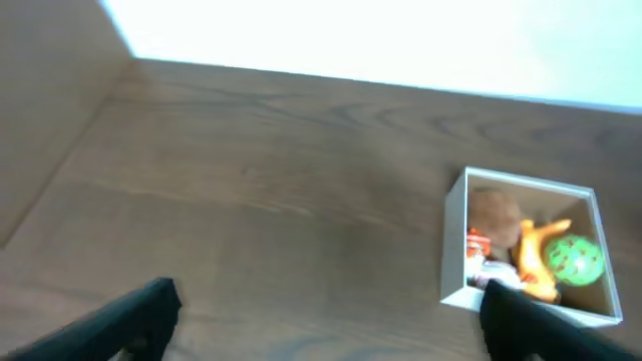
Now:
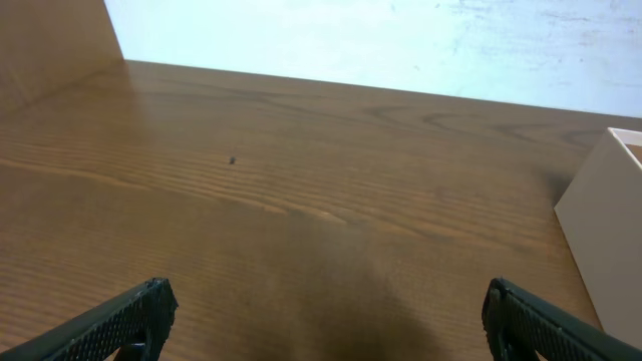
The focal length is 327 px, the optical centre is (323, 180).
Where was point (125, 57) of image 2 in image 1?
[137, 55]
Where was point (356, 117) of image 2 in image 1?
[327, 119]
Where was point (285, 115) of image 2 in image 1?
[274, 121]
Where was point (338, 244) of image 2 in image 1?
[311, 233]
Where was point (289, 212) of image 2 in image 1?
[282, 212]
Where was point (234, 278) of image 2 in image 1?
[256, 258]
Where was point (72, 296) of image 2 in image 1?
[178, 273]
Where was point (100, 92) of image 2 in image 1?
[132, 105]
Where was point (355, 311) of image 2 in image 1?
[319, 272]
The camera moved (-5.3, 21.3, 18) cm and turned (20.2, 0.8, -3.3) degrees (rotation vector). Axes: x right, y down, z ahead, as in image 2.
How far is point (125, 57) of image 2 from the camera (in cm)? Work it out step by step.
In image 1: (137, 55)
Lens distortion: small
With the camera's turn undone = (137, 55) rotated by (-20.2, -0.8, 3.3) degrees = (148, 166)
Shift in y = 166 - 57 = 109 px
Pixels from centre = 166 - 180 = -14 px
Depth = (focal length · move down - pixels from centre · move ahead) / shift = (327 · 21.3 - (-14) · 18) / 109 = (6965.1 - (-252)) / 109 = 7217.1 / 109 = 66.2 cm
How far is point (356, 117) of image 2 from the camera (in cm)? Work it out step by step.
In image 1: (327, 119)
Lens distortion: small
With the camera's turn undone = (327, 119) rotated by (-20.2, -0.8, 3.3) degrees = (323, 236)
Shift in y = 236 - 117 = 119 px
Pixels from centre = 236 - 180 = 56 px
Depth = (focal length · move down - pixels from centre · move ahead) / shift = (327 · 21.3 - 56 · 18) / 119 = (6965.1 - 1008) / 119 = 5957.1 / 119 = 50.1 cm
